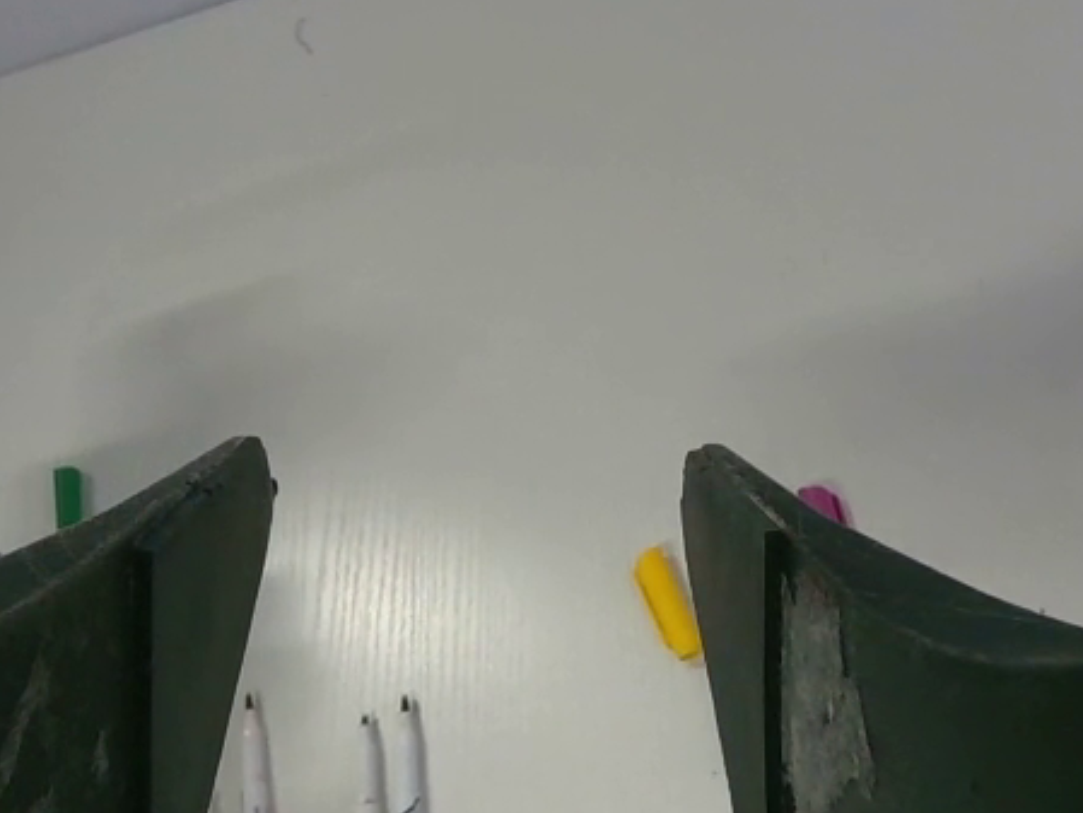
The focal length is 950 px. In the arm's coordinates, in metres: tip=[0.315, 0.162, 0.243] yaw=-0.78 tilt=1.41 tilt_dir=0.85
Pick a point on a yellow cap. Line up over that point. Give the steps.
Yellow cap: pixel (657, 582)
Where the gripper would land: (739, 694)
Gap right in the image ≈ -0.025 m
Gap up in the image ≈ 0.040 m
Image right, in the arm's axes = (cos(yaw), sin(yaw)) = (cos(-0.78), sin(-0.78)) = (0.711, -0.703)
Image up, in the arm's axes = (-sin(yaw), cos(yaw)) = (0.703, 0.711)
Move = gap right × image right + gap up × image up = -0.025 × (0.711, -0.703) + 0.040 × (0.703, 0.711) = (0.010, 0.046) m
New position = tip + move = (0.315, 0.162) + (0.010, 0.046) = (0.325, 0.208) m
Length of the move = √(0.010² + 0.046²) = 0.047 m
Lined up before moving (within 0.02 m)? 0.047 ≥ 0.02, so no
